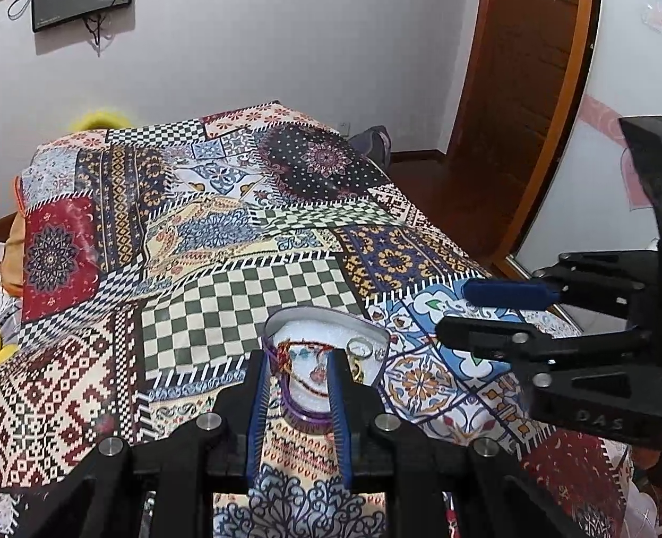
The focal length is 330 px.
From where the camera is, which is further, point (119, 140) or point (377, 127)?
point (377, 127)

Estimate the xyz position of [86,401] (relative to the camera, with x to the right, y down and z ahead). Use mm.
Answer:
(-194, 107, 191)

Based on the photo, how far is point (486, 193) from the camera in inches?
73.05

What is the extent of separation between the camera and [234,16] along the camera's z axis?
3.273 feet

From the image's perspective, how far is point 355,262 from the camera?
364 millimetres

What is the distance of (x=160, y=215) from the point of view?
46.9 centimetres

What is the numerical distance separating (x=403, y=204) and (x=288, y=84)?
1.077 metres

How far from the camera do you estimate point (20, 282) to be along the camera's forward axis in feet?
1.185

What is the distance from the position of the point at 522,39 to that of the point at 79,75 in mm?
2168

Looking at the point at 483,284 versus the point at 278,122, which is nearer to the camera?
the point at 483,284

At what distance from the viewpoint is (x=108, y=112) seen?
3.225 feet

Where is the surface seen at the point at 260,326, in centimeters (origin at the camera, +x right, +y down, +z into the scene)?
(-6.2, 5.1, 28.1)

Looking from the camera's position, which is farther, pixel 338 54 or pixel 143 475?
pixel 338 54

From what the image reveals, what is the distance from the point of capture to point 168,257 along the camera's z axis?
39.3 centimetres

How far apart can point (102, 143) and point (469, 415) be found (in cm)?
77.3

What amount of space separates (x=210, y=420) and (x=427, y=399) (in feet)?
0.699

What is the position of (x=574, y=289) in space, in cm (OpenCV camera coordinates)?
(13.3, 1.0, 14.1)

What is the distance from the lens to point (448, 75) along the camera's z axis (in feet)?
5.754

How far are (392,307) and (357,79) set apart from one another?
1.570 metres

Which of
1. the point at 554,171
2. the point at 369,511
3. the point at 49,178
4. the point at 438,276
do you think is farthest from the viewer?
the point at 554,171

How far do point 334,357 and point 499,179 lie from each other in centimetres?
201.0

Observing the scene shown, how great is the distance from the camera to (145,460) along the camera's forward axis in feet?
0.192

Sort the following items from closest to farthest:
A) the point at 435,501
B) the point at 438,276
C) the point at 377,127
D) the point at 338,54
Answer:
the point at 435,501, the point at 438,276, the point at 338,54, the point at 377,127
